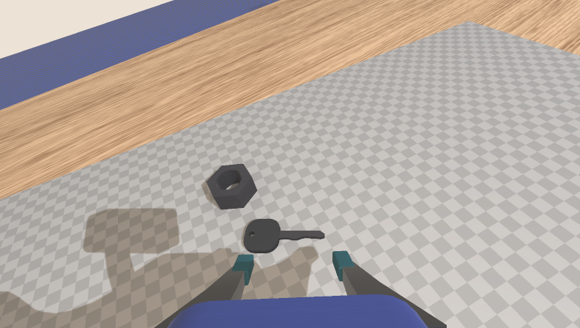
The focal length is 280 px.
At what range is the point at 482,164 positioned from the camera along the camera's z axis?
20.6cm

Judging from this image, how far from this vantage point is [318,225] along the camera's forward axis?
19.4 cm

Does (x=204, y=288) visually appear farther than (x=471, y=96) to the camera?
No

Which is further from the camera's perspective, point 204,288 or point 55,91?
point 55,91

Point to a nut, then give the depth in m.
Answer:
(228, 179), 0.230 m

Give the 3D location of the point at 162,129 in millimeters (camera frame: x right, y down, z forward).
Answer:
(-142, -39, 313)

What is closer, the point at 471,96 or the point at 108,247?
the point at 108,247

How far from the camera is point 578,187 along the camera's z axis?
7.10 inches

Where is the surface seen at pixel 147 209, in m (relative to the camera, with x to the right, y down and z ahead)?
(-0.118, 0.037, 0.232)

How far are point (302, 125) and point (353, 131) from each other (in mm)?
51

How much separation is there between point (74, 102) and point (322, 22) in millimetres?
392

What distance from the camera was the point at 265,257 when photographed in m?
0.185

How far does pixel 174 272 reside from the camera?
0.188m

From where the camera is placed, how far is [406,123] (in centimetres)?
25.2

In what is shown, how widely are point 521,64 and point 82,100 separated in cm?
54.9

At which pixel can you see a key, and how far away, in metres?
(272, 236), 0.190 metres

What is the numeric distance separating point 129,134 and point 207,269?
0.208m

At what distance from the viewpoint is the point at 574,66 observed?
0.268 meters

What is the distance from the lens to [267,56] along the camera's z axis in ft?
1.308
